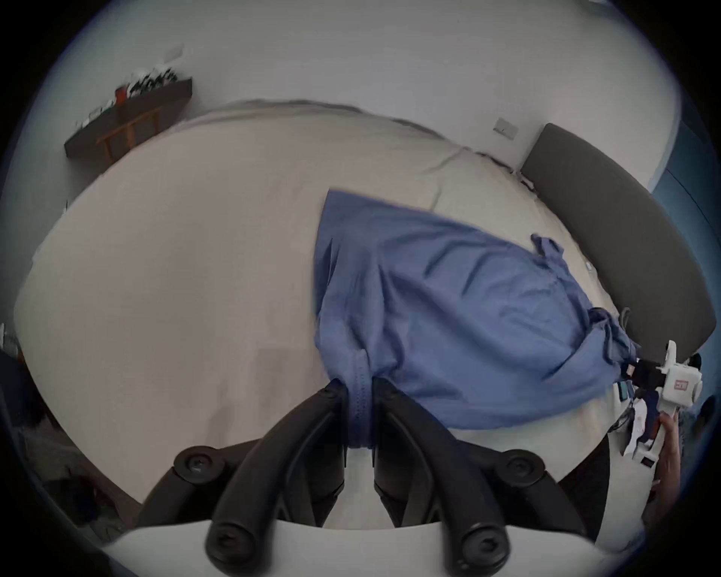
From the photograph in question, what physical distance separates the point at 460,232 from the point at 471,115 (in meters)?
1.212

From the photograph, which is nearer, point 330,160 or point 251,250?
point 251,250

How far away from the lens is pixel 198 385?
0.421 ft

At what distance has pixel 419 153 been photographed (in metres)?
0.588

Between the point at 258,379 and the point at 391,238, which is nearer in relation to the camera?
the point at 258,379

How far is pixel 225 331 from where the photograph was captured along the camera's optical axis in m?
0.161

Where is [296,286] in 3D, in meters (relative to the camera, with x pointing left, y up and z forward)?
(0.063, 0.003, 0.204)

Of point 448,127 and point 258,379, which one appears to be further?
point 448,127

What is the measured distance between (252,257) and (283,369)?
0.413 ft

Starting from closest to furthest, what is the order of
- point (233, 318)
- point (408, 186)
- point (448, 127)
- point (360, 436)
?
point (360, 436) → point (233, 318) → point (408, 186) → point (448, 127)

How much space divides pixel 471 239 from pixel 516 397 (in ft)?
0.792

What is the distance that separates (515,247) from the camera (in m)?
0.326

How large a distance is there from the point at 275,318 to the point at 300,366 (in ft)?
0.162

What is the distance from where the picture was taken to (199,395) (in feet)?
0.408

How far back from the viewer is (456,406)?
0.150 meters

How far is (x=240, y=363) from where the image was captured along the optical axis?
5.89 inches

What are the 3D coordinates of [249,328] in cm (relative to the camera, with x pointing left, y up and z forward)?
(9.7, -3.4, 16.9)

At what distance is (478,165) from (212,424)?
1.150 meters

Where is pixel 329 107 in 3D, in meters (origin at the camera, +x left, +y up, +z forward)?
(0.163, 0.946, 0.842)

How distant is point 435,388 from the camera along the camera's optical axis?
0.155 m

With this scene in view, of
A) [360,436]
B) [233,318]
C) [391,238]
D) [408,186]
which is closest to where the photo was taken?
[360,436]

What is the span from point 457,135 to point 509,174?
39.4cm

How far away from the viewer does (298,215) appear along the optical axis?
0.265 m
